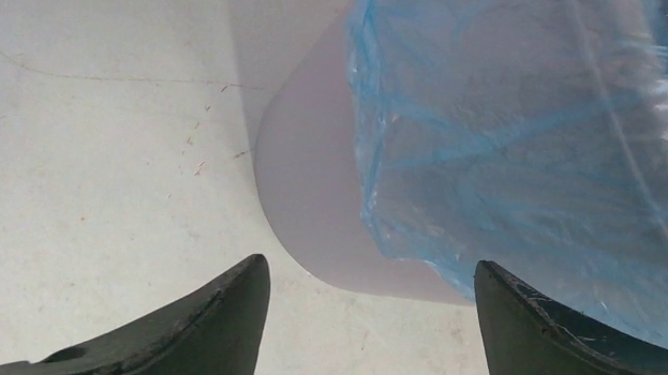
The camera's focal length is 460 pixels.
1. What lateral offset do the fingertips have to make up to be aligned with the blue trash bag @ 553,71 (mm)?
right: 42 millimetres
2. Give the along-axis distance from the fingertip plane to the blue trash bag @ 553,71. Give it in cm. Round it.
1 centimetre
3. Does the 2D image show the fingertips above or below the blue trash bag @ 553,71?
below
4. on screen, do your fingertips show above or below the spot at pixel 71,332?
above
